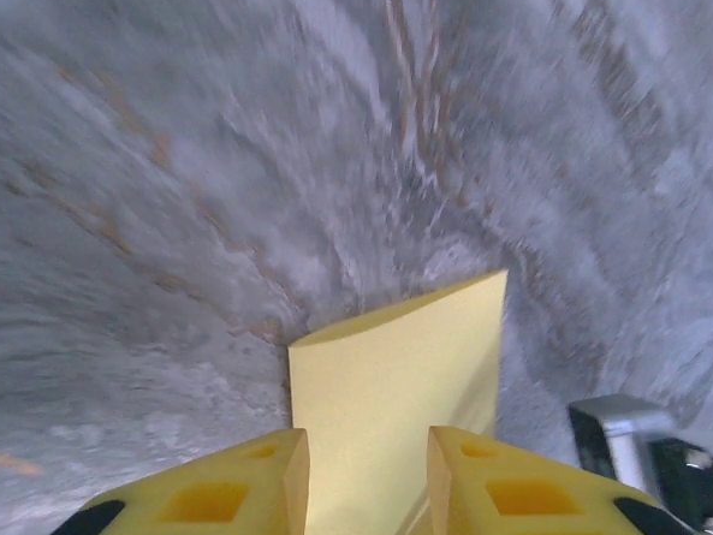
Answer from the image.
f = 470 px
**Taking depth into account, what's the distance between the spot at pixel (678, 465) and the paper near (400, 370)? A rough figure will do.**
Approximately 4 inches.

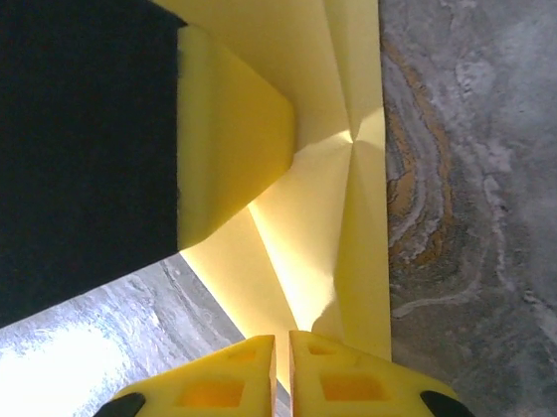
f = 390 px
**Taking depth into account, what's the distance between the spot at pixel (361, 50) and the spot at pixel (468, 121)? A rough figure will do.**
Approximately 1 inch.

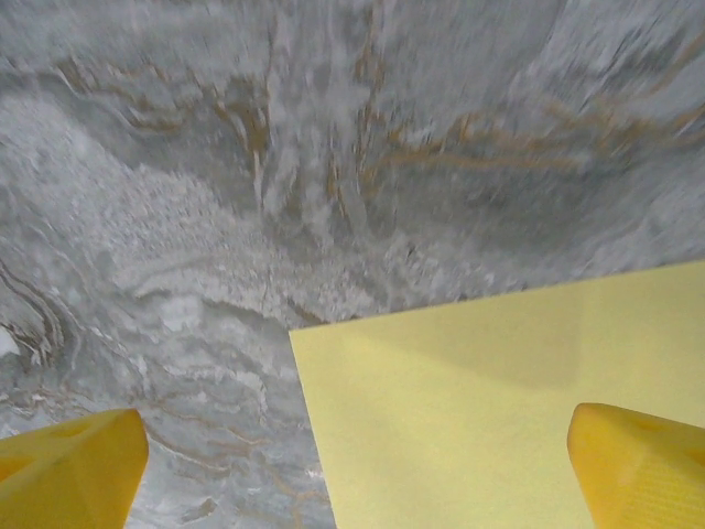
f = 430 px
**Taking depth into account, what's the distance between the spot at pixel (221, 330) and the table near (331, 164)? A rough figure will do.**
Approximately 3 inches.

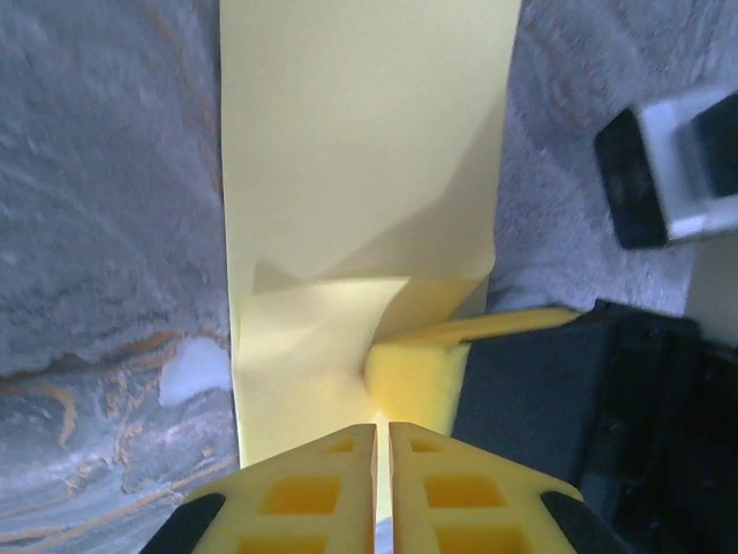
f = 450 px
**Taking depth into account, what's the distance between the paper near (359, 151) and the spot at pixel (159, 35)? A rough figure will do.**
Approximately 2 inches.

